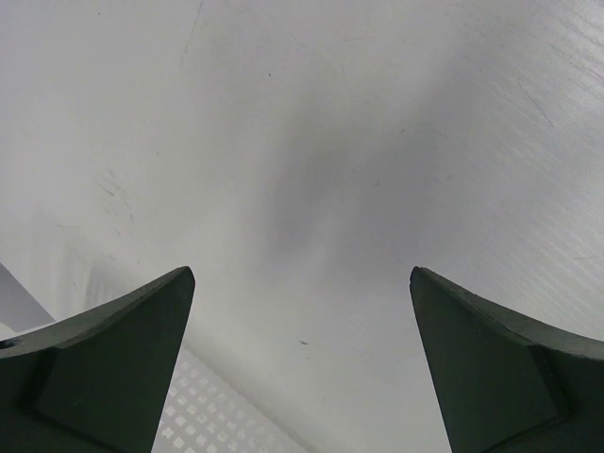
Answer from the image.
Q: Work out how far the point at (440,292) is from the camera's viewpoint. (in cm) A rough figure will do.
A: 12 centimetres
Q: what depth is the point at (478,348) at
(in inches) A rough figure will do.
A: 4 inches
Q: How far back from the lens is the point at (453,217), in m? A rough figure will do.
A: 0.18 metres
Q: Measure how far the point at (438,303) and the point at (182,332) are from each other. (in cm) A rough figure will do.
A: 9 centimetres
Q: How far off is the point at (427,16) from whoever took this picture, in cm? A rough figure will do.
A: 16 centimetres
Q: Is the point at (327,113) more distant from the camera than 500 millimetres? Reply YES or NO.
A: NO
